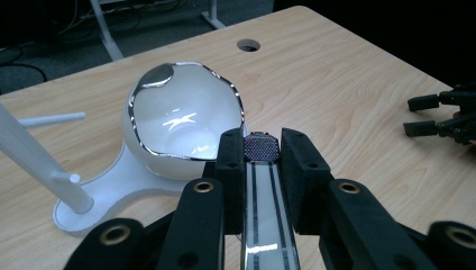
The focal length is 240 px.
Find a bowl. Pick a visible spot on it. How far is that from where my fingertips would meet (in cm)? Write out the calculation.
Where the fingertips would meet: at (258, 151), depth ≈ 11.4 cm
Bowl: at (184, 107), depth ≈ 31.5 cm
Ahead = object depth - fingertip depth = 31.5 - 11.4 = 20.1 cm
Right of the fingertips ≈ -7.9 cm
Down from the fingertips ≈ -4.3 cm
Distance = √(ahead² + right² + down²) = √(20.1² + (-7.9)² + (-4.3)²) = 22.0 cm
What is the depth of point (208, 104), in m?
0.323
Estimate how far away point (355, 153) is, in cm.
35.3
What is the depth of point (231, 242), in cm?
26.6
